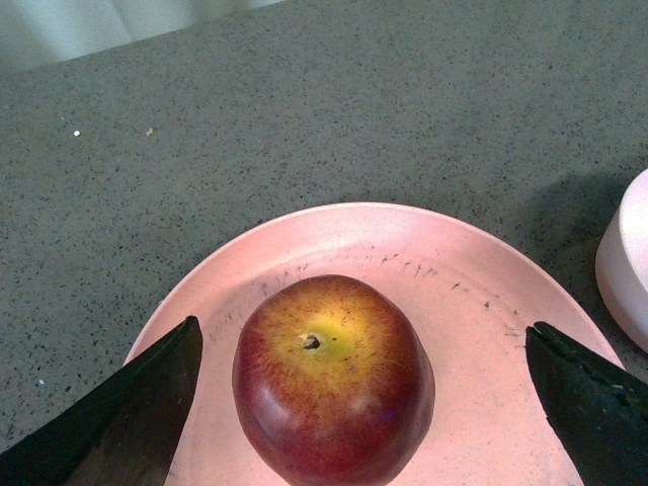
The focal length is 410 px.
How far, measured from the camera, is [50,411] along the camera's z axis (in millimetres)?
197

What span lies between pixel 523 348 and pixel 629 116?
20.2 centimetres

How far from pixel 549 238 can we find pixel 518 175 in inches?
1.92

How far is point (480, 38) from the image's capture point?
0.34m

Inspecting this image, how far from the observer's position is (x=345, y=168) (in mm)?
269

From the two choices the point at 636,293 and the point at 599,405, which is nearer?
the point at 599,405

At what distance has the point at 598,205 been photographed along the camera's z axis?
0.803 feet

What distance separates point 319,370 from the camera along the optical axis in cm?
12.8

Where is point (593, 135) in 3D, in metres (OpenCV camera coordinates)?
(0.186, -0.078, 0.275)

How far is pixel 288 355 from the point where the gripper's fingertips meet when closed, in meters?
0.04

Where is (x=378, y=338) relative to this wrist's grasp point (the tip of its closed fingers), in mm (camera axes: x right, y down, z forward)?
(9, 8, 32)

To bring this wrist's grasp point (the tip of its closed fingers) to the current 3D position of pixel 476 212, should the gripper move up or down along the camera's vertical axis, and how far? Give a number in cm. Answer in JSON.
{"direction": "up", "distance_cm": 4.4}

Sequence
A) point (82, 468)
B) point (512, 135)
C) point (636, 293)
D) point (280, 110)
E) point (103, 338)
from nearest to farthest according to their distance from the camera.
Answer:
1. point (82, 468)
2. point (636, 293)
3. point (103, 338)
4. point (512, 135)
5. point (280, 110)

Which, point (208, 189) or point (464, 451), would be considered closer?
point (464, 451)

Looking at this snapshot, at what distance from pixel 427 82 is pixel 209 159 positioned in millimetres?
177

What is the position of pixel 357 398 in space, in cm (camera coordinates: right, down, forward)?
(1.1, 4.5, 12.3)

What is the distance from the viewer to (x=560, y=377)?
0.09 meters

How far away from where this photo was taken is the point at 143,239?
24.7cm

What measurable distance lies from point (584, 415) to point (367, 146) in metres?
0.23

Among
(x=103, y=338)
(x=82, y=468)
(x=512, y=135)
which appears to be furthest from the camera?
(x=512, y=135)

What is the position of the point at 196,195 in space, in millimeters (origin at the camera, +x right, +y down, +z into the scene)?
(-82, -35, 262)

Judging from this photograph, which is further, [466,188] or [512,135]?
[512,135]

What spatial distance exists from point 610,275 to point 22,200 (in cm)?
35.0

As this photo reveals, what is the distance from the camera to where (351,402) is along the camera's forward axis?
0.12 metres

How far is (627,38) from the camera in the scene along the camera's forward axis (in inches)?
12.85

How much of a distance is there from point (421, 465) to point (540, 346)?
0.11 meters

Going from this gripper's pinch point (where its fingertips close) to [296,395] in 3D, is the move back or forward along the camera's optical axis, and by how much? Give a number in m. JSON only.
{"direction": "forward", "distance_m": 0.023}
